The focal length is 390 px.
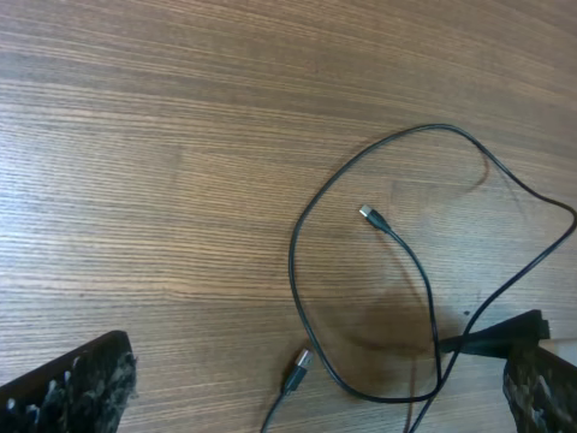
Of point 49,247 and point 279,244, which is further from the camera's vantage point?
point 279,244

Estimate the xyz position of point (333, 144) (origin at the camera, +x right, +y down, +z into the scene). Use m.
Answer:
(0.035, -0.055, 0.299)

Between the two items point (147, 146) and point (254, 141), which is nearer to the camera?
point (147, 146)

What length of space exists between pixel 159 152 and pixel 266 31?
11.7 cm

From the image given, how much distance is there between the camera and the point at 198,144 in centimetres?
26.9

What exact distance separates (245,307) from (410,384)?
0.16 m

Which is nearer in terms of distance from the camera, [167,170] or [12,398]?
[12,398]

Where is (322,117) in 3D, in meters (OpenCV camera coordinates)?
(0.027, -0.076, 0.297)

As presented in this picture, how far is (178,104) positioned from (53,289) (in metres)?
0.14

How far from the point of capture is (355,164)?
0.999 feet

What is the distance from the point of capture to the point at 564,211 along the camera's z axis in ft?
1.24

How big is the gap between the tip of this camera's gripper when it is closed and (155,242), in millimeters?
190

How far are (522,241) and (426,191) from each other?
0.12 m

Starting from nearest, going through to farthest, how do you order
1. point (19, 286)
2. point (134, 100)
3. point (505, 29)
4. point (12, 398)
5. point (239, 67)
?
point (12, 398) → point (19, 286) → point (134, 100) → point (239, 67) → point (505, 29)

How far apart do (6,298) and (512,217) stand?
1.302ft

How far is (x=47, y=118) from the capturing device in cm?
24.3

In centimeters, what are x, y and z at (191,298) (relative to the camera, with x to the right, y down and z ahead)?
(-6.3, 5.5, 26.5)

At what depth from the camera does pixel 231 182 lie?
27.5 cm

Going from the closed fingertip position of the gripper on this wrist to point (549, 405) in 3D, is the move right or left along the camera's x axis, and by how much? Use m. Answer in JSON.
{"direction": "right", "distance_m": 0.045}

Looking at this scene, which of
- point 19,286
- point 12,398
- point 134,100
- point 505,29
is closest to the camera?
point 12,398

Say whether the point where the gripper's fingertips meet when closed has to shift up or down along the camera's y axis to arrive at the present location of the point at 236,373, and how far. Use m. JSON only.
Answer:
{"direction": "down", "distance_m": 0.074}

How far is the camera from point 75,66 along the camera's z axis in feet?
0.81

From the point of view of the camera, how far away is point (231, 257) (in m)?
0.27

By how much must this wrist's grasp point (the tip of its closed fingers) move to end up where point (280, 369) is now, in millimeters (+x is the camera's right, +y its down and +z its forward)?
(-13, 77, 187)

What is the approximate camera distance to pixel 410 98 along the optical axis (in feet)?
1.06

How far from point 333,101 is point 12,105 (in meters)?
0.20

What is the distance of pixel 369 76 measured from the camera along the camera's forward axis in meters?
0.31
